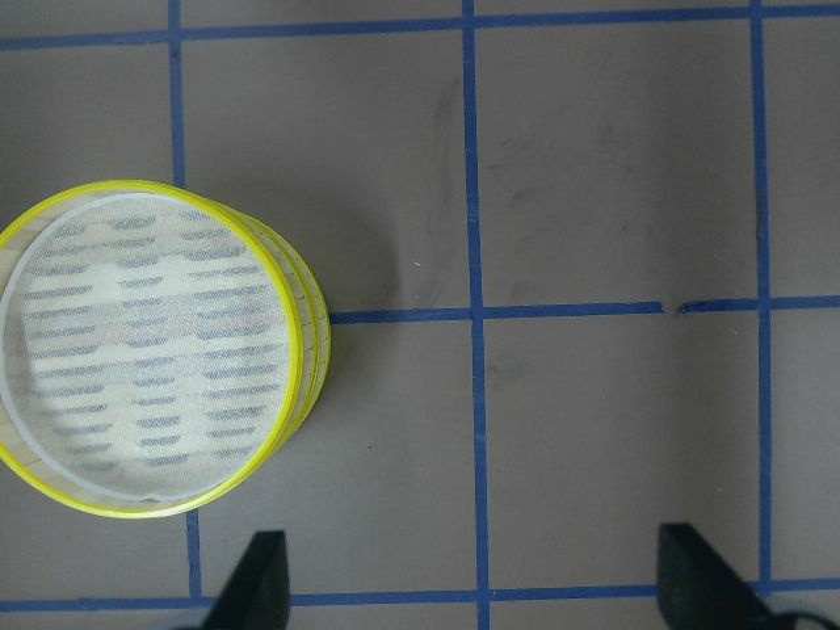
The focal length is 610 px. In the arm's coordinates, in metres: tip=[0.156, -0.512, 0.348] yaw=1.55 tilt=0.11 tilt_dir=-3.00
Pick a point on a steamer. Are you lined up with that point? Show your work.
Steamer: pixel (151, 343)
Where the gripper would land: (447, 392)
Error right in the image ≈ -0.205 m
Error up in the image ≈ 0.048 m
Image right, in the arm's axes = (cos(yaw), sin(yaw)) = (cos(1.55), sin(1.55)) = (0.021, 1.000)
Image up, in the arm's axes = (-sin(yaw), cos(yaw)) = (-1.000, 0.021)
Move = error right × image right + error up × image up = -0.205 × (0.021, 1.000) + 0.048 × (-1.000, 0.021) = (-0.052, -0.204) m
Target = tip + move = (0.156, -0.512) + (-0.052, -0.204) = (0.104, -0.716) m
Distance to move = √((-0.052)² + (-0.204)²) = 0.211 m
Lined up (within 0.02 m)? 0.211 ≥ 0.02, so no
